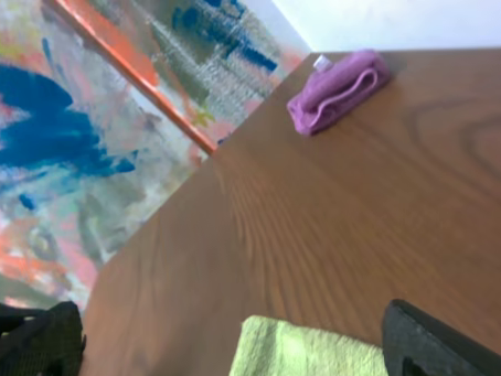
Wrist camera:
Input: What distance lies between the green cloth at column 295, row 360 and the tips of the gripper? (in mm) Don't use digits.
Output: Two hundred twenty-two millimetres.
